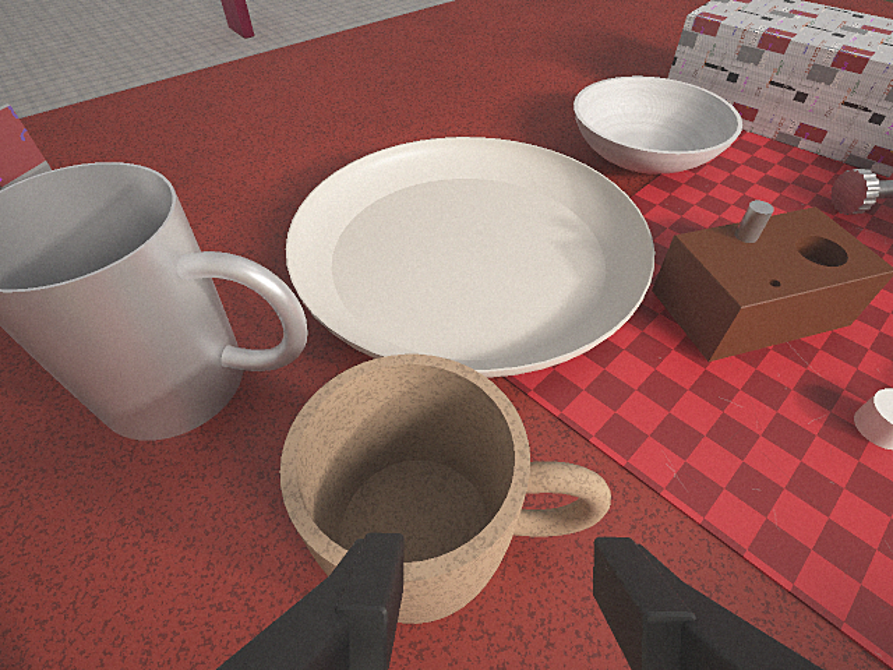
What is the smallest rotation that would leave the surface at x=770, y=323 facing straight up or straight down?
90°
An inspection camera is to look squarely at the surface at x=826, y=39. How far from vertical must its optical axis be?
1°
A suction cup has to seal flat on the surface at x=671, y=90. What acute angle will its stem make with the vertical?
67°
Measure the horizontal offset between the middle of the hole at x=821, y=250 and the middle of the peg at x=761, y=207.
3.6 cm
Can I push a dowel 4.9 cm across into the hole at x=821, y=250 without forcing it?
Nope
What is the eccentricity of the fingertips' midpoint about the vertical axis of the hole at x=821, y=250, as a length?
24.8 cm
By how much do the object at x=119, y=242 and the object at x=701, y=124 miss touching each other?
24.6 cm
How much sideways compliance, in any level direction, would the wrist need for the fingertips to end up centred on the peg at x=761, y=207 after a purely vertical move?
23.4 cm
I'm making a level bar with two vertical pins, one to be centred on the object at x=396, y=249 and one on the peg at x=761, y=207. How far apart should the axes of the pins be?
14.6 cm
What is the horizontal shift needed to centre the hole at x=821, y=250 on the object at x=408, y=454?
23.9 cm
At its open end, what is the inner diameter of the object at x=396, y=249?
20.5 cm
